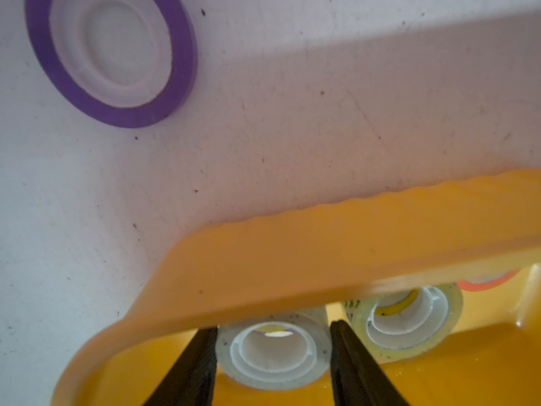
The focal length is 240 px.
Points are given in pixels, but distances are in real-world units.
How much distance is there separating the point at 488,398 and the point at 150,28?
267mm

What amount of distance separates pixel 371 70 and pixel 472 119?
54 mm

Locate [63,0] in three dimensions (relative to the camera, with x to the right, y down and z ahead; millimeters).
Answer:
(-68, -63, 79)

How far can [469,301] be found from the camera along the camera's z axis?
0.158 meters

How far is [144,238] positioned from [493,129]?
17.6 centimetres

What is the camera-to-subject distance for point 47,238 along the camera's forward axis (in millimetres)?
120

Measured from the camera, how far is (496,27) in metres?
0.095

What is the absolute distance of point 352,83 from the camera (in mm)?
100

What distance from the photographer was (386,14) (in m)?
0.091

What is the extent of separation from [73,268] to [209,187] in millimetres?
85

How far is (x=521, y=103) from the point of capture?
4.25 inches

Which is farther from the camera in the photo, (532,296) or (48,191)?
(532,296)

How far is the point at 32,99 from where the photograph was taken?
0.095 m

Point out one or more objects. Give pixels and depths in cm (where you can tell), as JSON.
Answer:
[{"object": "purple tape roll", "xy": [110, 51], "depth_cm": 9.0}, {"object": "transparent tape", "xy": [274, 352]}]

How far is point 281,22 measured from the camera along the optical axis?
9.0 centimetres

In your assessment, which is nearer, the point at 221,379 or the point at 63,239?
the point at 63,239

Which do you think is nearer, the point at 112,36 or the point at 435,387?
the point at 112,36

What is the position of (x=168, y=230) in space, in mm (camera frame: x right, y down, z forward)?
(-52, 13, 122)
